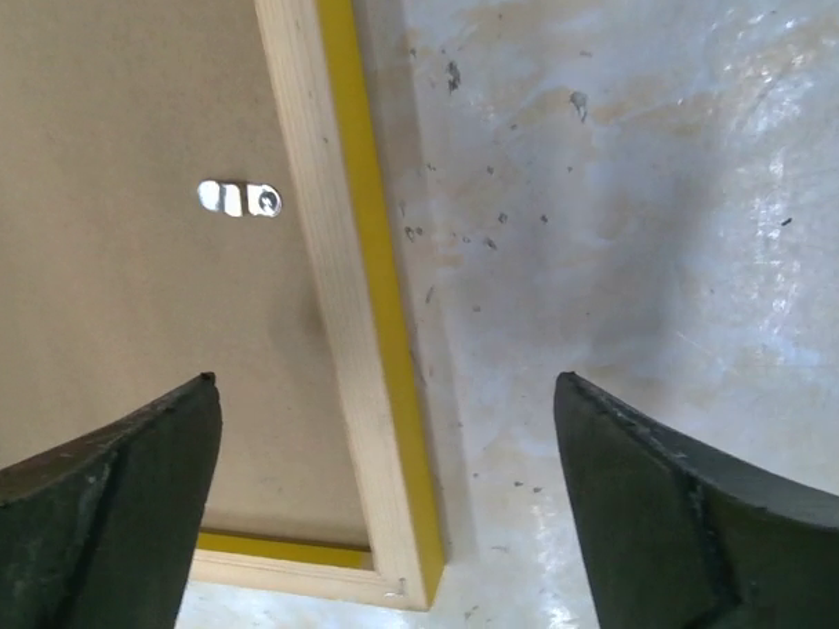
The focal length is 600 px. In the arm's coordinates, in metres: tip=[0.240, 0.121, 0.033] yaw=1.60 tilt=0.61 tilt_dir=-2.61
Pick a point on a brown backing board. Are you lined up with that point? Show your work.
Brown backing board: at (39, 94)
Where the gripper would land if lowered vertically: (404, 362)
Gap right in the picture ≈ -0.115 m
Gap up in the picture ≈ 0.068 m
Picture right, in the arm's axes = (cos(yaw), sin(yaw)) = (cos(1.60), sin(1.60)) = (-0.029, 1.000)
Picture up, in the arm's axes = (-sin(yaw), cos(yaw)) = (-1.000, -0.029)
Move = gap right × picture right + gap up × picture up = -0.115 × (-0.029, 1.000) + 0.068 × (-1.000, -0.029) = (-0.065, -0.117) m
New position = tip + move = (0.240, 0.121) + (-0.065, -0.117) = (0.175, 0.004) m
Length of the move = √((-0.065)² + (-0.117)²) = 0.134 m
Lined up (within 0.02 m)? 0.134 ≥ 0.02, so no
